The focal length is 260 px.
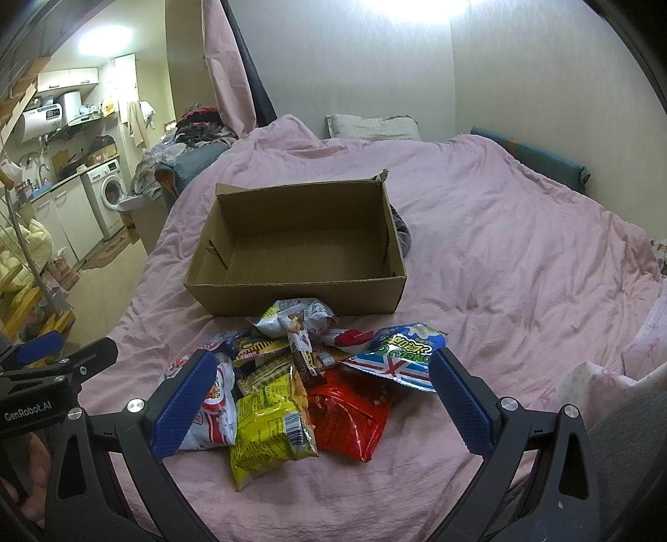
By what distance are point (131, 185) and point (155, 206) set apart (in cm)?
21.4

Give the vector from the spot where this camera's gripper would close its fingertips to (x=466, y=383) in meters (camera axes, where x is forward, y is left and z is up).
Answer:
(-0.054, -0.050, -0.001)

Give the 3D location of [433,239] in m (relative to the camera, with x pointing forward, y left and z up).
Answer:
(0.481, -0.221, 0.076)

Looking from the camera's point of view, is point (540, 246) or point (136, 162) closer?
point (540, 246)

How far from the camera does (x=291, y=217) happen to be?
0.440 meters

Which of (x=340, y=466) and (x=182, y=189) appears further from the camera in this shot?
(x=182, y=189)

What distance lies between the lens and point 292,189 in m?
0.392

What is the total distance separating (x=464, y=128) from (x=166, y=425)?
205.9cm

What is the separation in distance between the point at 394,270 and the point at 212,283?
0.271 m

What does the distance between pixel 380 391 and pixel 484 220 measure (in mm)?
505

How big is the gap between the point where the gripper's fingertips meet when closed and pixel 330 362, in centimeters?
13.7

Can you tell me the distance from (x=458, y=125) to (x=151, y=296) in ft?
6.797

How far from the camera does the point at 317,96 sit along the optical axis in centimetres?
142.6

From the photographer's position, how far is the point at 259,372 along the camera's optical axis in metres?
0.246

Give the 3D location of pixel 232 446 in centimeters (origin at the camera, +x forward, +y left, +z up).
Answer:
(17.9, 7.9, -14.7)

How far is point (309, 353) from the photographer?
239 millimetres

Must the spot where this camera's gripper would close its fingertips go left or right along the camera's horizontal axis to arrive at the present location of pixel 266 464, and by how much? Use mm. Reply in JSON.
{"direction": "left", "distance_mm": 47}

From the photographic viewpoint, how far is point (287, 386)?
20.7 cm

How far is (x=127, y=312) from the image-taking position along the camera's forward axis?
394 millimetres

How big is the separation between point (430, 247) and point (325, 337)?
0.303 metres

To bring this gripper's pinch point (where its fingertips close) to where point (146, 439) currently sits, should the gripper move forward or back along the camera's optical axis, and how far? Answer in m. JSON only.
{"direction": "back", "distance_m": 0.080}

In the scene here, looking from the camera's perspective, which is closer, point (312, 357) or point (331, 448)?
point (331, 448)

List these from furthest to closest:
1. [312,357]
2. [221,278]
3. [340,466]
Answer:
[221,278] > [312,357] > [340,466]

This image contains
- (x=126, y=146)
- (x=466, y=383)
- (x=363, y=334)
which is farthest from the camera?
(x=126, y=146)

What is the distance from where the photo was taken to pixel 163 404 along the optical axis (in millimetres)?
65

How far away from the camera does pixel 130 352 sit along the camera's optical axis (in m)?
0.299

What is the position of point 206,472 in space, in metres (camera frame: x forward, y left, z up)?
(0.169, 0.108, -0.180)
